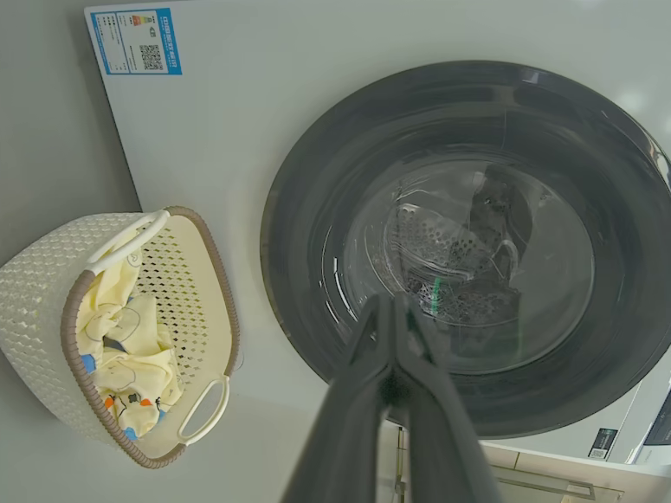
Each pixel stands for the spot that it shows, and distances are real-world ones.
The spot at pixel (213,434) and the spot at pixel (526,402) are 65.6 cm apart.
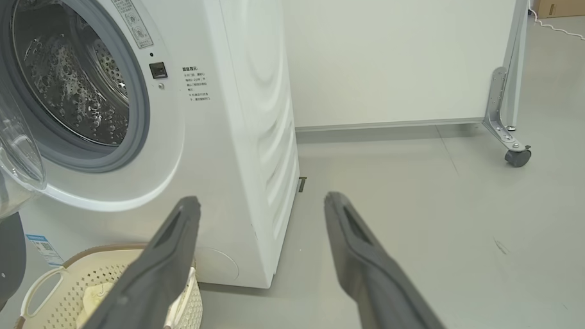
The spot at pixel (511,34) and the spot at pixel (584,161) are 40.0 cm apart.
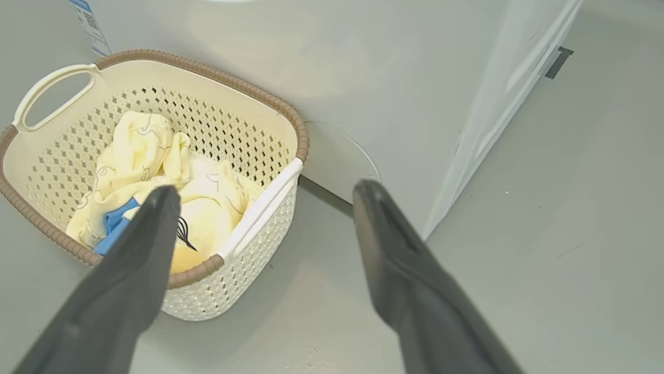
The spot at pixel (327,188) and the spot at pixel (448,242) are 14.2 cm apart.
